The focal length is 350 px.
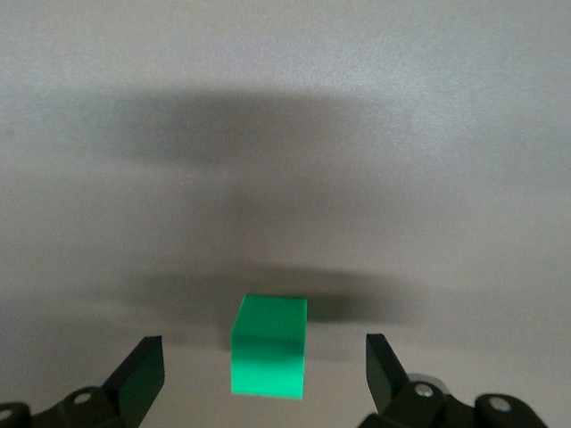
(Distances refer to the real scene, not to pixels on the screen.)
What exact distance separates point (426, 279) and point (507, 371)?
0.073 metres

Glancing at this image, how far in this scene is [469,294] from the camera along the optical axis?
0.173 m

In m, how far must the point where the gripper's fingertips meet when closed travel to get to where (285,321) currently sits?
0.014

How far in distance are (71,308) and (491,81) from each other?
0.241 m

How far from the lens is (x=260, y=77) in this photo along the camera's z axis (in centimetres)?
15.0

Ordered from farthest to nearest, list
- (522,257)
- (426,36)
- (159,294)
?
(159,294)
(522,257)
(426,36)

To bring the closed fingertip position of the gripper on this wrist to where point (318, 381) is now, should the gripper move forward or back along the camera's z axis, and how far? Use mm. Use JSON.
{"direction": "forward", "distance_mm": 32}

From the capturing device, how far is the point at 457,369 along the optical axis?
18.7cm

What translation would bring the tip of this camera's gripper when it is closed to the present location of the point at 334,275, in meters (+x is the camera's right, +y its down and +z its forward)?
(0.034, -0.029, 0.012)

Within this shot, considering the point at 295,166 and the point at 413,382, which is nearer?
the point at 413,382

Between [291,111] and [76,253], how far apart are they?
0.136 metres

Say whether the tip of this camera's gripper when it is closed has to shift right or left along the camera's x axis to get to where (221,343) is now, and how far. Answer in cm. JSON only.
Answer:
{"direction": "left", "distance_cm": 2.6}

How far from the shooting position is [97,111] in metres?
0.160

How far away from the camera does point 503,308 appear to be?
0.571 feet

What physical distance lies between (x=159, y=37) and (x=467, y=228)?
164 mm

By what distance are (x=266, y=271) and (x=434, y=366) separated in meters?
0.106

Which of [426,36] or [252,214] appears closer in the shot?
[426,36]

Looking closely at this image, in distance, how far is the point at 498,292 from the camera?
172mm

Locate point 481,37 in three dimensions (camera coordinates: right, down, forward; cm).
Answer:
(7.9, -7.2, 13.9)

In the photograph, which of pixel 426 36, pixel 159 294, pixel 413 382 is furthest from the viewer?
pixel 159 294

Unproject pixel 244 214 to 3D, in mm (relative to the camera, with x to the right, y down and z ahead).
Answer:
(-21, 0, 170)

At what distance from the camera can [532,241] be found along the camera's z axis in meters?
0.162

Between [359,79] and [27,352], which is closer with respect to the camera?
[359,79]

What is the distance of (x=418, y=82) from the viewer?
0.478 ft

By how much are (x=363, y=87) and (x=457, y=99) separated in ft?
0.132

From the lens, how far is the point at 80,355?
204mm

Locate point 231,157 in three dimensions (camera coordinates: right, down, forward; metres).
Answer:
(-0.026, -0.027, 0.162)
